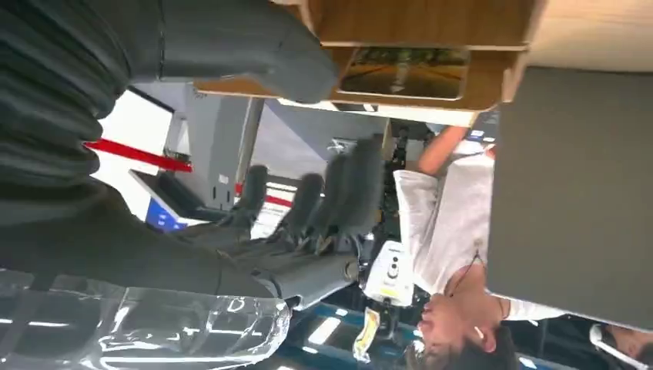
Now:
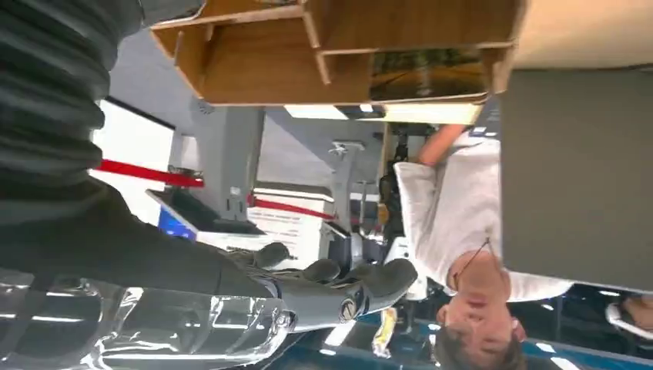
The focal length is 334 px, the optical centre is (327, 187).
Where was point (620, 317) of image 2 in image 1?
[601, 339]
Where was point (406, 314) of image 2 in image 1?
[390, 319]
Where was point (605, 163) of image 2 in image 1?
[613, 178]
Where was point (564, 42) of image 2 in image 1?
[578, 37]
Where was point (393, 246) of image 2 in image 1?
[383, 248]
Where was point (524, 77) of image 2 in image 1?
[530, 76]
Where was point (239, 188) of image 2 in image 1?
[227, 177]
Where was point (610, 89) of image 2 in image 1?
[624, 96]
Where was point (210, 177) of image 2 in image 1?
[198, 163]
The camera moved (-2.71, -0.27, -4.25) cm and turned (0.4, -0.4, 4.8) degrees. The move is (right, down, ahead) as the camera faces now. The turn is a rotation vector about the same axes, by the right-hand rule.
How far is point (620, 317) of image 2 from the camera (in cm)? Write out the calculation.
Same point in image 1: (601, 339)
Lens distortion: small
Without the rotation = (601, 339) rotated by (-0.4, 0.4, -4.8) degrees = (618, 319)
Shift in x = 618 - 620 = -2 px, too small to triangulate
Depth ≈ 194.0 cm
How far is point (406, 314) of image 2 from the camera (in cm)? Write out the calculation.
Same point in image 1: (390, 319)
Lens distortion: small
Without the rotation = (390, 319) rotated by (-0.4, 0.4, -4.8) degrees = (404, 316)
Shift in x = 404 - 406 = -2 px, too small to triangulate
Depth ≈ 222.7 cm
